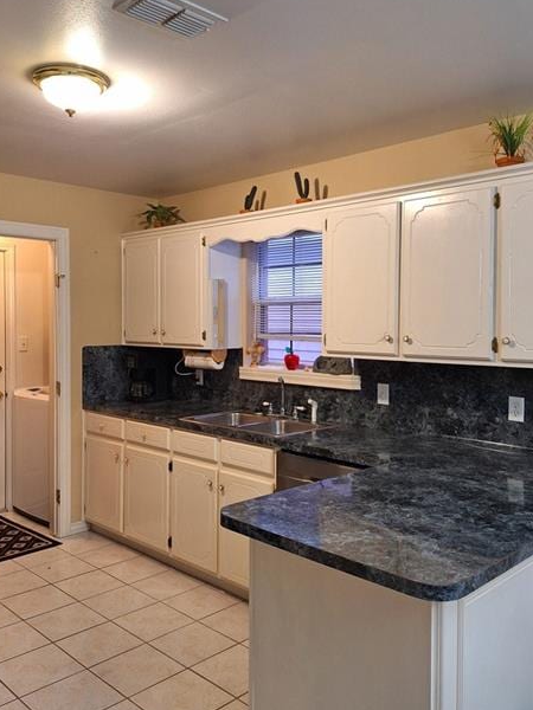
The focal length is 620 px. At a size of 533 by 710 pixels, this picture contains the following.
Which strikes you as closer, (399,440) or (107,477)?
(399,440)

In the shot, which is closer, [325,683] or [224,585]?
[325,683]

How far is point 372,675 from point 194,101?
2.23m

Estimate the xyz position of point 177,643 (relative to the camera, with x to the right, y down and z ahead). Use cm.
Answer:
(-42, 135, 290)

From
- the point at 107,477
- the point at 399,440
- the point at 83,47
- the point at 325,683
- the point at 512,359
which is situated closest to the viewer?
the point at 325,683

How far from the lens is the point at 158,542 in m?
3.78

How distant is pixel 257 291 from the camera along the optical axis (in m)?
4.07

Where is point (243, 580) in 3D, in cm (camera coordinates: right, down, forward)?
(-12, 119, 326)

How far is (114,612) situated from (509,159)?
2886 millimetres

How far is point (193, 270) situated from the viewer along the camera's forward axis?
3927 mm

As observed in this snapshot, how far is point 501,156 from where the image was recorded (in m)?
2.67

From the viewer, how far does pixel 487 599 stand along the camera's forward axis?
1.65 m

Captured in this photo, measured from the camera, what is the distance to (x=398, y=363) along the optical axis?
3239 mm

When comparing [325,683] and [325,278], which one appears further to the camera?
[325,278]

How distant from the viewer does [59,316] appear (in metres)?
4.22

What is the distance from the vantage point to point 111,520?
415 centimetres

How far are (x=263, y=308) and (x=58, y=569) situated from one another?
2072 mm

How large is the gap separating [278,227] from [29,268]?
259 centimetres

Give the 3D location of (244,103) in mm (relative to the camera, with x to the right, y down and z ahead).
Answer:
(-95, -1089, 2640)

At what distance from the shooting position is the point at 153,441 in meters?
3.80

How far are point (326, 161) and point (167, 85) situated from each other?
137 cm

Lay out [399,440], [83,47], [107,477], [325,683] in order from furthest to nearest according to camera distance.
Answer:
[107,477] > [399,440] > [83,47] > [325,683]

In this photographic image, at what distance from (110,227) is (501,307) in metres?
2.95
